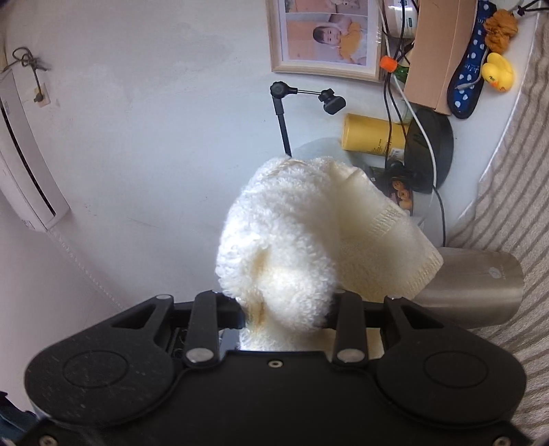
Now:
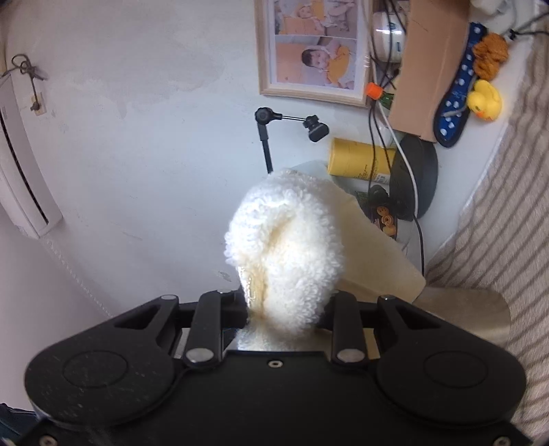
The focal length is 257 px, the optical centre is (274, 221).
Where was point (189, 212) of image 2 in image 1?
[200, 195]
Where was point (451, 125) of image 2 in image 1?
[465, 97]
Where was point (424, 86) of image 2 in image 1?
[438, 60]
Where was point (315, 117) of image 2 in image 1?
[330, 91]
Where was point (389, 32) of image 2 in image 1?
[402, 8]
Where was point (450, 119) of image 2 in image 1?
[464, 91]
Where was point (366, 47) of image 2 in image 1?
[378, 23]
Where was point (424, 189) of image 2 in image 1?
[441, 159]
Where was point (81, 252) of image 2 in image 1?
[89, 243]
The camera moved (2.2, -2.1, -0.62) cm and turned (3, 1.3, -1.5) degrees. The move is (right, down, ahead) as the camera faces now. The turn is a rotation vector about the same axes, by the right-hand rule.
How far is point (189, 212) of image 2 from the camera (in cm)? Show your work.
Same point in image 1: (200, 195)
Lens distortion: small
With the camera's turn undone = (200, 195) rotated by (-3, -1.3, 1.5) degrees = (194, 206)
Shift in y = 206 - 212 = -6 px, too small to triangulate
Estimated depth ≈ 81.5 cm
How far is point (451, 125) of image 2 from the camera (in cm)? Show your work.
Same point in image 1: (465, 97)
Lens distortion: too large to triangulate
Estimated depth ≈ 27.9 cm
